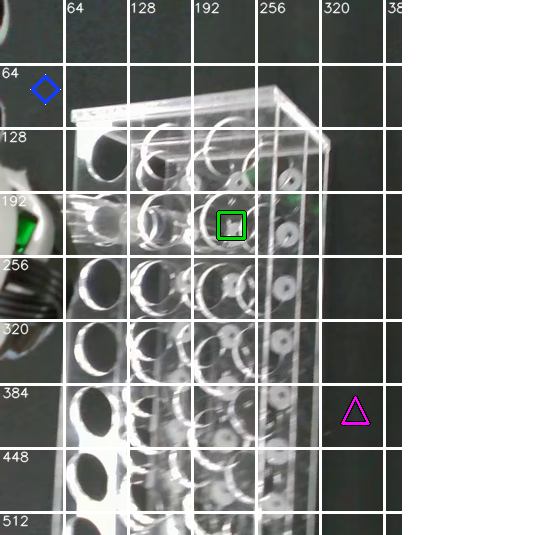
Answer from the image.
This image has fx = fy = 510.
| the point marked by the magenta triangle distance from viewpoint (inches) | 8.6 |
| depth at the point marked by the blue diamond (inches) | 11.9 |
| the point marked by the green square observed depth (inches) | 9.7 |
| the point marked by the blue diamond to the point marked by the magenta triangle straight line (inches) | 9.6 |
